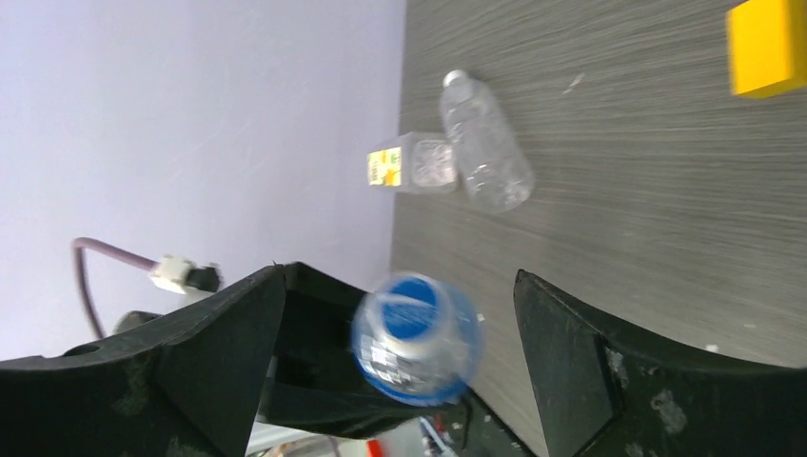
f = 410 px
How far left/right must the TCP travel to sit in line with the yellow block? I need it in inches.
Right 7.7 in.
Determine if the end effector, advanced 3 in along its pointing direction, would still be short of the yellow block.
Yep.
